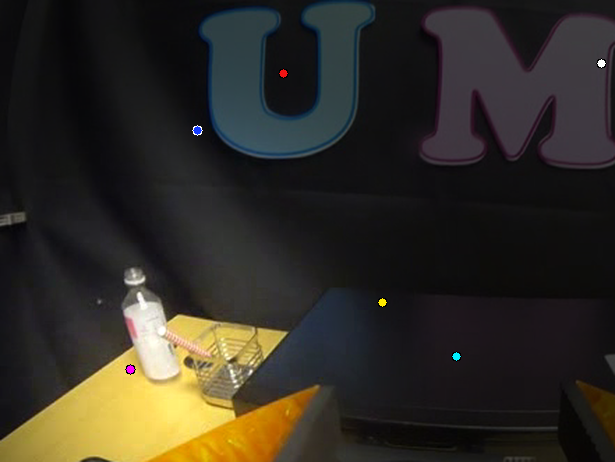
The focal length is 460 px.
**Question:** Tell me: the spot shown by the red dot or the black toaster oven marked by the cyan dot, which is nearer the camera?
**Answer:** black toaster oven marked by the cyan dot

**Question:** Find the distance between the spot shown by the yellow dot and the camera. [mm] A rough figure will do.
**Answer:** 451

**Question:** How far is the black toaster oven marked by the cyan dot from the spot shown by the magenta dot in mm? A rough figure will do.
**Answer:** 567

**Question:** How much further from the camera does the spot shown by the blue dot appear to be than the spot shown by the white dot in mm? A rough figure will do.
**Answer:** 208

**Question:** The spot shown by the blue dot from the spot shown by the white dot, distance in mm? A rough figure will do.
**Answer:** 744

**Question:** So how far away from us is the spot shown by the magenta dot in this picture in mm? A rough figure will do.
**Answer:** 688

